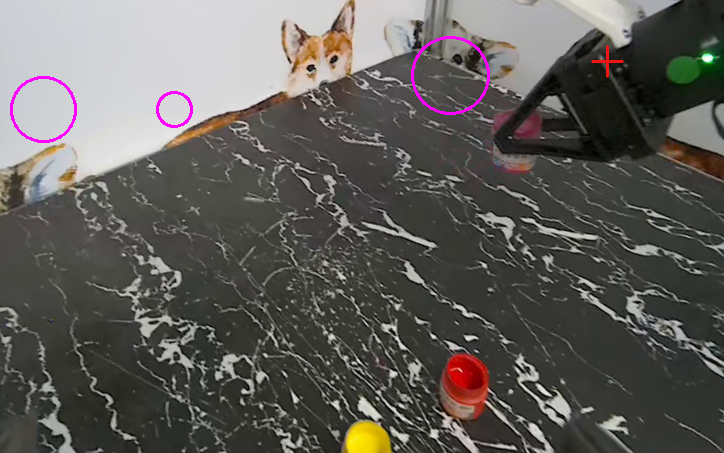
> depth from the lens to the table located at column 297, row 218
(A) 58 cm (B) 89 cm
(A)
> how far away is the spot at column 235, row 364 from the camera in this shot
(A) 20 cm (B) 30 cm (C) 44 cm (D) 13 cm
(C)
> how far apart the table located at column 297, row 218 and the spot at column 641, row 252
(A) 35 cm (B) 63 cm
(A)
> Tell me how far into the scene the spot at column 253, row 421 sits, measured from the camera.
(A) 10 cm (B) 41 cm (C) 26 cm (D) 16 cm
(B)
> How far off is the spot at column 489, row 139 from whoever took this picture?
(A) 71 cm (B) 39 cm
(A)
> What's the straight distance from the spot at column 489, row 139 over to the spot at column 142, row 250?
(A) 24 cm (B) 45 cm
(B)
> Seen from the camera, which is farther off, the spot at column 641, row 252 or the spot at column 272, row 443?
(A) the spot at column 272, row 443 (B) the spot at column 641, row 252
(B)
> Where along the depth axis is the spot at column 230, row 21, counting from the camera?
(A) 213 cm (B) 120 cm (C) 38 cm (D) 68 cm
(D)
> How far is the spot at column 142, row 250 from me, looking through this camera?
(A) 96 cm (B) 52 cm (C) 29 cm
(B)
